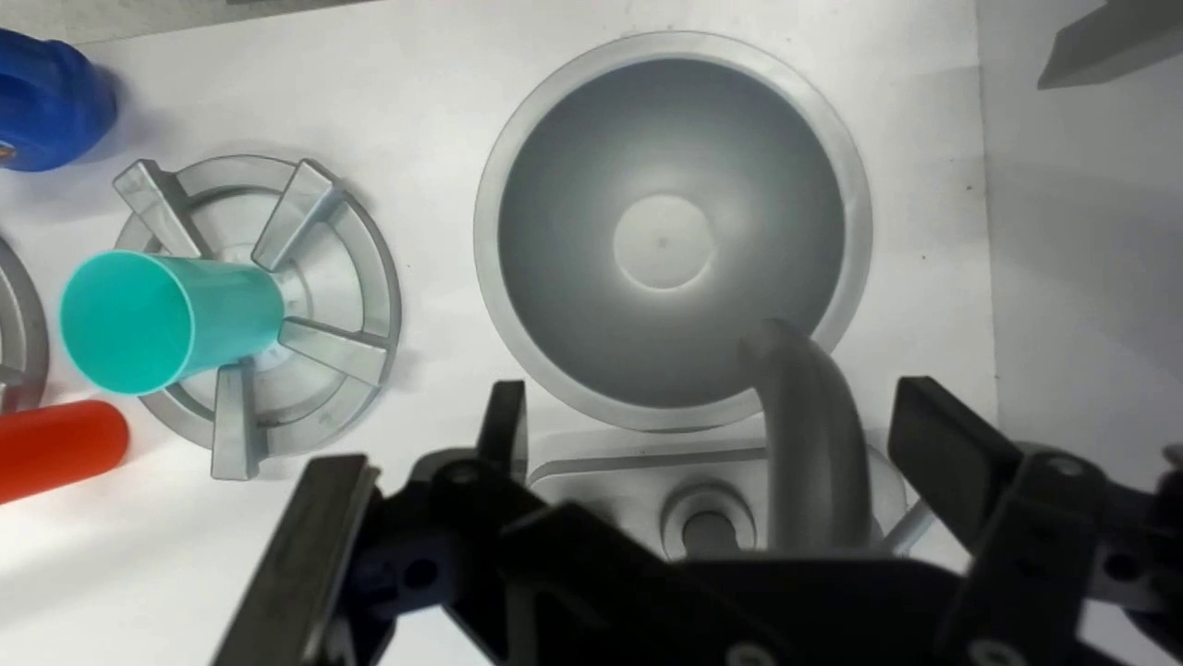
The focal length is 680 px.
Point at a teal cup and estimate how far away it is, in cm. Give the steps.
Location: (232, 310)
Edge pixels: (164, 388), (178, 257)
Span in the image = √((178 - 164)² + (388 - 257)²) = 132 px
Physical span ≈ 4.5 cm
Depth = focal length × physical span / span in the image = 680 × 4.5 / 132 = 23.2 cm
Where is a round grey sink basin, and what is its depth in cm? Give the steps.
Location: (670, 370)
Edge pixels: (516, 357), (825, 100)
Span in the image = √((825 - 516)² + (357 - 100)²) = 402 px
Physical span ≈ 16.1 cm
Depth = focal length × physical span / span in the image = 680 × 16.1 / 402 = 27.2 cm
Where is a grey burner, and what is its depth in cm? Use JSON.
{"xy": [379, 278], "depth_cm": 28.5}
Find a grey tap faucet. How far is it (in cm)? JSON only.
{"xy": [813, 435], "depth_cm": 12.8}
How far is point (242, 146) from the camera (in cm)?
29.7
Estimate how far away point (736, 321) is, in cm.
29.3
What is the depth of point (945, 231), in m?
0.270
